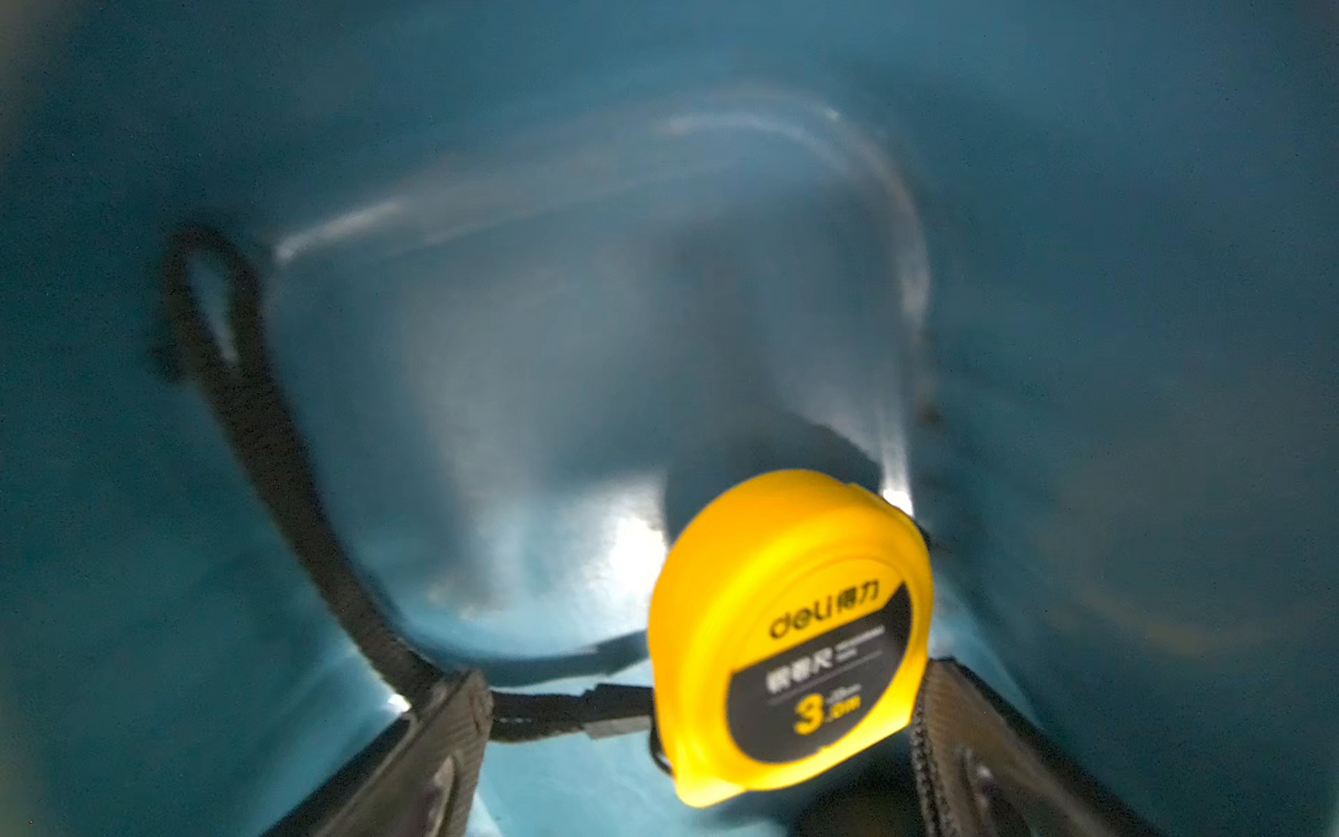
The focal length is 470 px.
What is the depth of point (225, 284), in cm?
8.2
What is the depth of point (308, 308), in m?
0.09
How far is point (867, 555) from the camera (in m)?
0.08
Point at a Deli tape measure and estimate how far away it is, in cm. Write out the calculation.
Location: (788, 632)
Edge pixels: (752, 479), (824, 770)
Span in pixels = sqrt((824 - 752)^2 + (770 - 479)^2) = 300 px
Real span ≈ 5.7 cm
Distance from the camera = focal length * real span / span in pixels = 470 * 5.7 / 300 = 8.9 cm
